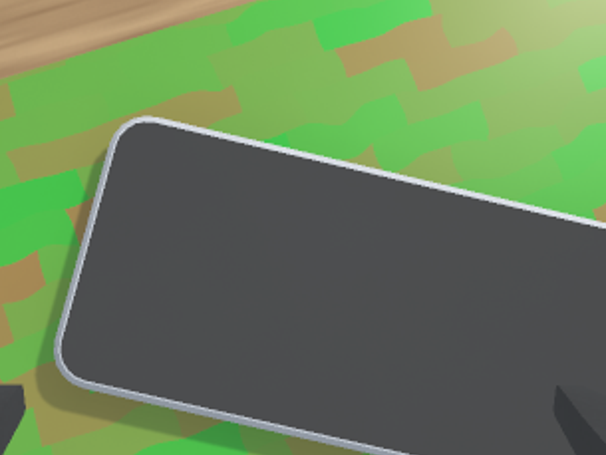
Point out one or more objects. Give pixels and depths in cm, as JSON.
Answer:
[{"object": "phone", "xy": [350, 304], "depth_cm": 18.6}]

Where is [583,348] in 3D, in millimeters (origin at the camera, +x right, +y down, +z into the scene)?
(71, 31, 191)

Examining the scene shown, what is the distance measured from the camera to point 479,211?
7.62 inches

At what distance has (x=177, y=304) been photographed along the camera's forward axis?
7.17 inches

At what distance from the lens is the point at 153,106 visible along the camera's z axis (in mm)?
198

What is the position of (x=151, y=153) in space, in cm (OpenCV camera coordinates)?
(-3.9, -1.9, 18.8)

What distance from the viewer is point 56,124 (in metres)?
0.20

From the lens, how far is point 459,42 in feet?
0.69

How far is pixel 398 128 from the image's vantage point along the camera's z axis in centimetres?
20.4

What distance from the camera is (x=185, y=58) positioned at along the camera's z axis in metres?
0.20

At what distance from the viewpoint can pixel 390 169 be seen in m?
0.20
